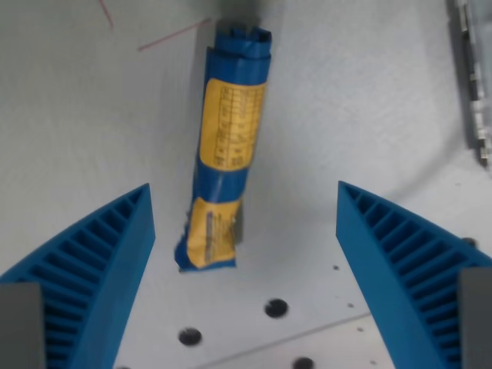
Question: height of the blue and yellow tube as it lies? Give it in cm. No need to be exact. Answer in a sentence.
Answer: Its top is 4 cm up.

